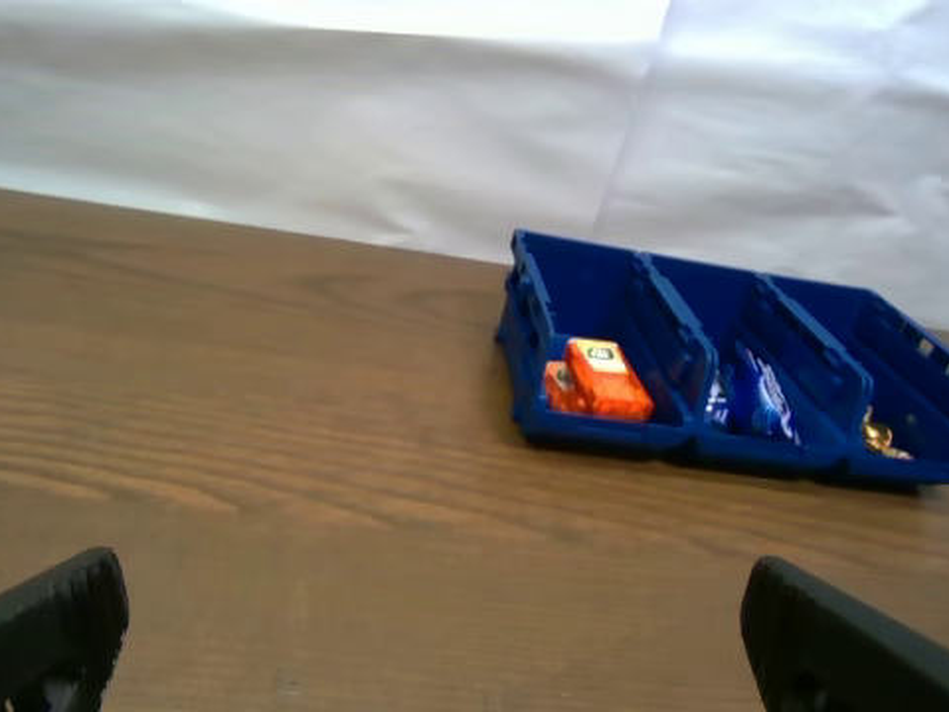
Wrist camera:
Input: If you want to line up with the blue three-compartment tray at 841,374, is it a left or a right move?
A. left B. right
Output: B
Input: tcp to the blue three-compartment tray at 841,374 along the approach axis, how far
A. 0.499 m B. 0.286 m
Output: B
Input: Which direction, left or right, aligns the end effector with the orange candy at 607,386?
A. left B. right
Output: B
Input: 0.14 m forward along the gripper axis — would that still leave it short of the orange candy at 607,386?
A. Yes B. No
Output: A
